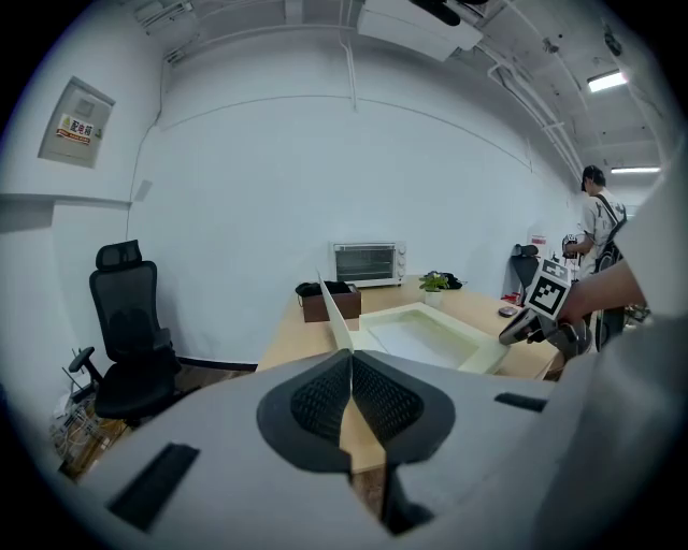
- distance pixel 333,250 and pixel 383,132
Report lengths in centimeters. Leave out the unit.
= 99.3
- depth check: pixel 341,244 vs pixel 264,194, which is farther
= pixel 264,194
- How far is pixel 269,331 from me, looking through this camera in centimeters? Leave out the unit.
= 110.7
